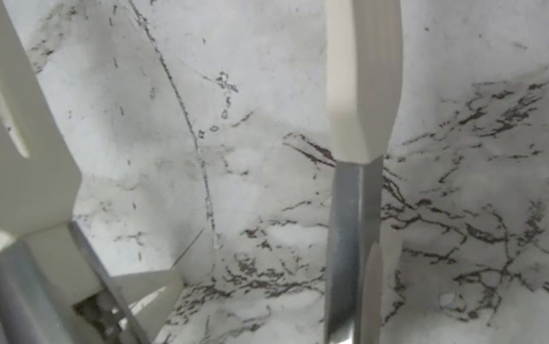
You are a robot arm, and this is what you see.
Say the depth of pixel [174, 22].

0.167 m

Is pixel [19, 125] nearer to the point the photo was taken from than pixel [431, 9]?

No

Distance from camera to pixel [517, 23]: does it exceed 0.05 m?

Yes

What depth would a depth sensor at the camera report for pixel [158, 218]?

0.167 m

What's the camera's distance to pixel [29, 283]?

0.136 m

